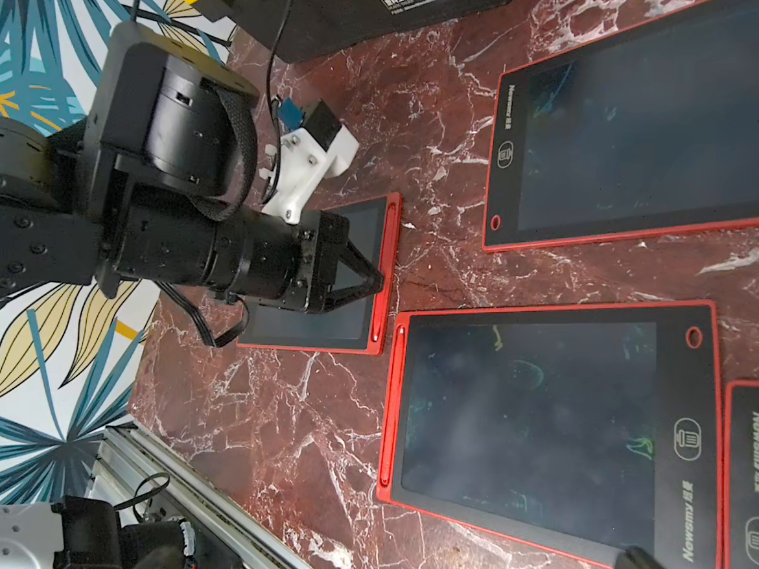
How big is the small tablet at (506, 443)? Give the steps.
Actual span ≈ 22.2 cm
Edge pixels: (382, 440), (718, 449)
Span in the image = √((718 - 382)² + (449 - 440)²) = 336 px
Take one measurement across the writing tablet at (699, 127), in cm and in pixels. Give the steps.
Actual span ≈ 14.3 cm
Edge pixels: (687, 7), (709, 228)
Span in the image = √((709 - 687)² + (228 - 7)²) = 222 px
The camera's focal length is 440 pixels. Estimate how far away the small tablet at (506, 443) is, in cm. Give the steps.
Distance = focal length × actual span / span in the image = 440 × 22.2 / 336 = 29.1 cm
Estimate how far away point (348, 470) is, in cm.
38.1
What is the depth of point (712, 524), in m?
0.22
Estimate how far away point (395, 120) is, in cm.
43.2
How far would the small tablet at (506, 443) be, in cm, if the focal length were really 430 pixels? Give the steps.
Distance = focal length × actual span / span in the image = 430 × 22.2 / 336 = 28.4 cm
